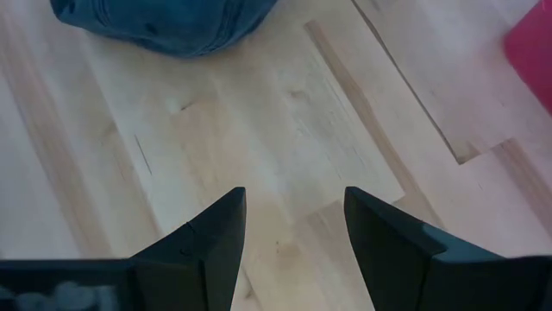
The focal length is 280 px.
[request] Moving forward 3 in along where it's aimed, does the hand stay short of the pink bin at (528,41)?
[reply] yes
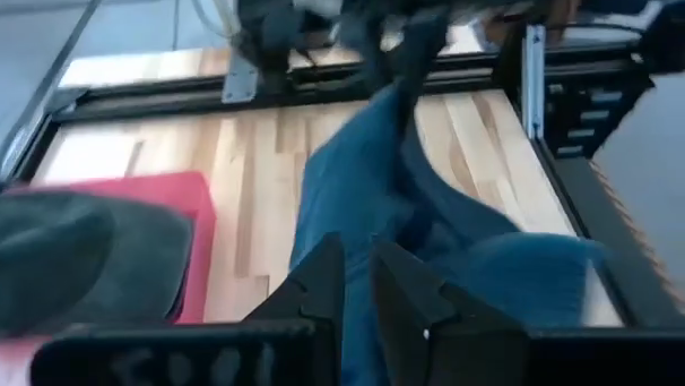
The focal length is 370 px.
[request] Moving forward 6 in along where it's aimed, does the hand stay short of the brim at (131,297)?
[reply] yes
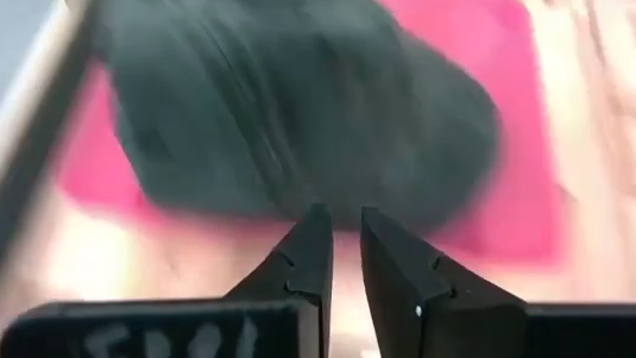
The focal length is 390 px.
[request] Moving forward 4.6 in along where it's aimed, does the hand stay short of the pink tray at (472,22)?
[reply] yes
